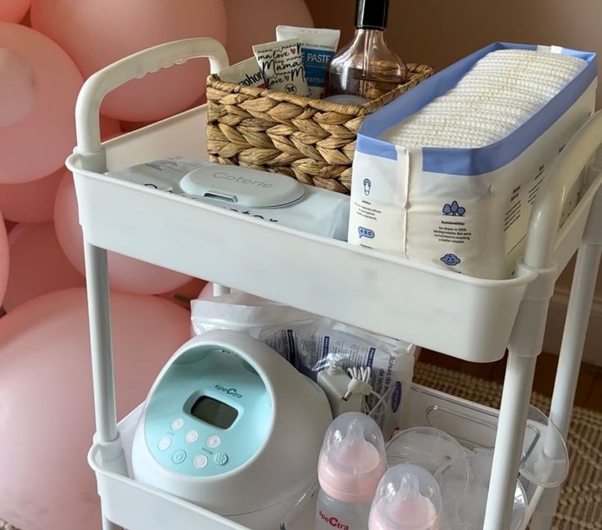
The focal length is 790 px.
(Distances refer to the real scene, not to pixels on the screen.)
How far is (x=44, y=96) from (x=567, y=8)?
0.86m

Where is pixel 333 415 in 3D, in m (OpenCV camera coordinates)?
(0.04, 0.16, 0.85)

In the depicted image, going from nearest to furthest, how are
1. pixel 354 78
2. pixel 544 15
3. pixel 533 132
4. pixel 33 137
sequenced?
pixel 533 132 → pixel 354 78 → pixel 33 137 → pixel 544 15

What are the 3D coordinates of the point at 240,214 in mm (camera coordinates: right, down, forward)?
(-47, -39, 614)

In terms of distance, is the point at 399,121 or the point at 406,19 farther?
the point at 406,19

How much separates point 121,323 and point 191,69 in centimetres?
36

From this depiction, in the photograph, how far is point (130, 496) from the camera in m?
0.80

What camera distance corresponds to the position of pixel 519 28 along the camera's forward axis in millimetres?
1370

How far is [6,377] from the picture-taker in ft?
3.40

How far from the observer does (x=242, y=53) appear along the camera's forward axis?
1177 mm

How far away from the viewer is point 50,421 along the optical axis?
101 centimetres

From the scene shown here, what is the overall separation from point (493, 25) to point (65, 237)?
82 cm

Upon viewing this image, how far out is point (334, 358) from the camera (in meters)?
0.88

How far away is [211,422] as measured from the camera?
812 millimetres

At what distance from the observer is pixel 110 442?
0.85m

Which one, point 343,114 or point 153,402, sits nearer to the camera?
point 343,114

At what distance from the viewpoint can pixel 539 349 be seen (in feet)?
1.89

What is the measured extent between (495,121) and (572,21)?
2.84ft

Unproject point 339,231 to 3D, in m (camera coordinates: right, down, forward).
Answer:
(0.03, -0.03, 0.62)

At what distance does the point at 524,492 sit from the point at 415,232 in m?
0.41

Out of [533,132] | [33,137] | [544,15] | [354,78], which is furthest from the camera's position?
[544,15]

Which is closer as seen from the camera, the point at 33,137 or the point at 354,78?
the point at 354,78

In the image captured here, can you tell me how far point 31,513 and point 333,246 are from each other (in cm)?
68
